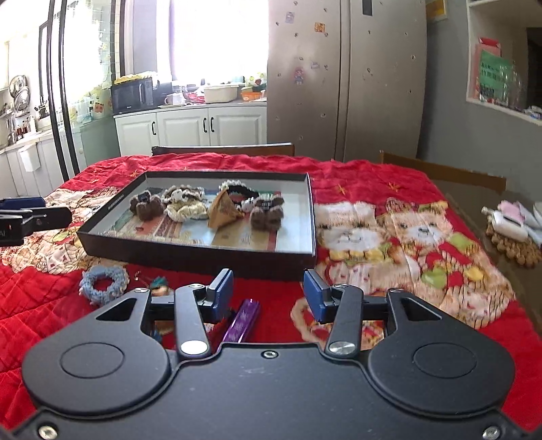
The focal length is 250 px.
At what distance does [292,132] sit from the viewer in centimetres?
138.3

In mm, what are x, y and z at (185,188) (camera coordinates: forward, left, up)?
(435, 151, 45)

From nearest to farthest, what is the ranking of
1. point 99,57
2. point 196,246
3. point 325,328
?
1. point 325,328
2. point 196,246
3. point 99,57

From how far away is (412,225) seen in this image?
1.166 feet

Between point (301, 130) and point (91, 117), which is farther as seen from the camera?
point (91, 117)

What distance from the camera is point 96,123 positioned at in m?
1.705

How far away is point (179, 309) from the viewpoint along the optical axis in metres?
0.075

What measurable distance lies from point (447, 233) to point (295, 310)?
282 mm

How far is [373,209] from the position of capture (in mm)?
395

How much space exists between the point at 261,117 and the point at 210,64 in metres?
0.854

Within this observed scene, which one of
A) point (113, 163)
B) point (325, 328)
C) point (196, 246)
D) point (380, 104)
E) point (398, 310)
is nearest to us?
point (398, 310)

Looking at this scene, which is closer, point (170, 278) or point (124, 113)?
point (170, 278)

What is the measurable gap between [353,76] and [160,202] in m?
1.249

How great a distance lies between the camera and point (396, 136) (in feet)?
4.254

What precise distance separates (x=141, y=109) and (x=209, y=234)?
1.918 metres

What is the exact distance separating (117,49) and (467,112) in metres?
2.757

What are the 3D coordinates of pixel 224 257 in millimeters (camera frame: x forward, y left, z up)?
(265, 49, -47)

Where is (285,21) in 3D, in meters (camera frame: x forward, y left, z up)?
(1.060, -0.086, 1.027)

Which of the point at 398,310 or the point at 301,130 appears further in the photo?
the point at 301,130

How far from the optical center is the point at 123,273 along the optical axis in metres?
0.262

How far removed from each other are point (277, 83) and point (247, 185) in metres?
1.044

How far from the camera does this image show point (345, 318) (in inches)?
2.77

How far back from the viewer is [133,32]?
5.631ft
